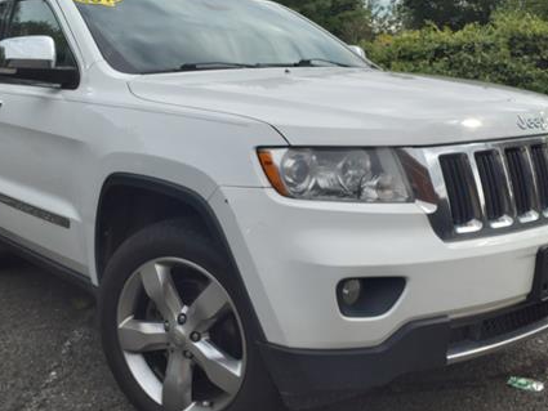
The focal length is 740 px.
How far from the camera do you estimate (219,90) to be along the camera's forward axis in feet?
8.87

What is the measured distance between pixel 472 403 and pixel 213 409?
3.54ft

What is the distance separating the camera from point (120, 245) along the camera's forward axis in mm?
2962

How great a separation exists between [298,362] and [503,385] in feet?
4.18

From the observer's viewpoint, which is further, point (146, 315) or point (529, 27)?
point (529, 27)

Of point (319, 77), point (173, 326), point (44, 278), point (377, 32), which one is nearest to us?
point (173, 326)

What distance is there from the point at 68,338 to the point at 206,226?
1.66 meters

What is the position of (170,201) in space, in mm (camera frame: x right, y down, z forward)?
(-393, -15, 2810)

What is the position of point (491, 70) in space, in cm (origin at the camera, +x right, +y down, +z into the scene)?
(360, -224, 1227)

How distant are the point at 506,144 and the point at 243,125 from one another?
882mm

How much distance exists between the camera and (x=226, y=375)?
250cm

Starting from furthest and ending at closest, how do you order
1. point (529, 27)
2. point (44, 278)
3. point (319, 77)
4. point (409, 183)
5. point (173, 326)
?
1. point (529, 27)
2. point (44, 278)
3. point (319, 77)
4. point (173, 326)
5. point (409, 183)

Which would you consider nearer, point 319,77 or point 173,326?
point 173,326

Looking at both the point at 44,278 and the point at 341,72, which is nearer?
the point at 341,72

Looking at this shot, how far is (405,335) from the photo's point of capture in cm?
221

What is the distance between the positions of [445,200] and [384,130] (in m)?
0.28

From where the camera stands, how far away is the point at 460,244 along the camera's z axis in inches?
89.2

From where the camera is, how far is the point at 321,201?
7.21 feet

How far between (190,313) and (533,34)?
11.4 meters

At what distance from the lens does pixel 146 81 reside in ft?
9.58

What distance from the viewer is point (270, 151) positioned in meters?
2.25

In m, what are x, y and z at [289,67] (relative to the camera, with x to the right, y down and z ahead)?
(0.07, -0.65, 3.48)

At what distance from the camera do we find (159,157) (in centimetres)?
258
